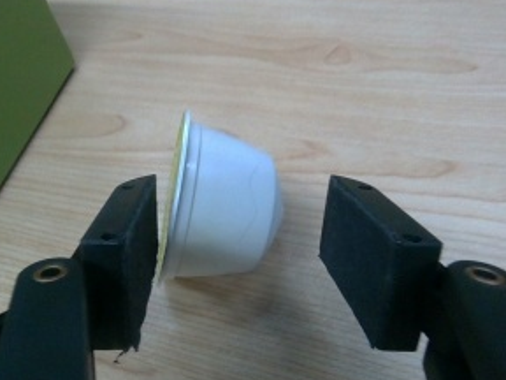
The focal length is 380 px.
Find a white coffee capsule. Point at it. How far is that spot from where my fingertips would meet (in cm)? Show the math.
Where the fingertips would meet: pixel (233, 212), depth ≈ 11.2 cm
White coffee capsule: pixel (222, 204), depth ≈ 8.8 cm
Forward = object depth - fingertip depth = 8.8 - 11.2 = -2.4 cm
Right of the fingertips ≈ -0.4 cm
Down from the fingertips ≈ -0.3 cm
Straight-line distance = sqrt(forward^2 + right^2 + down^2) = sqrt((-2.4)^2 + (-0.4)^2 + (-0.3)^2) = 2.5 cm
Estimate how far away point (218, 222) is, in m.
0.088
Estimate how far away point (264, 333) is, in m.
0.117
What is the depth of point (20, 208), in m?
0.155
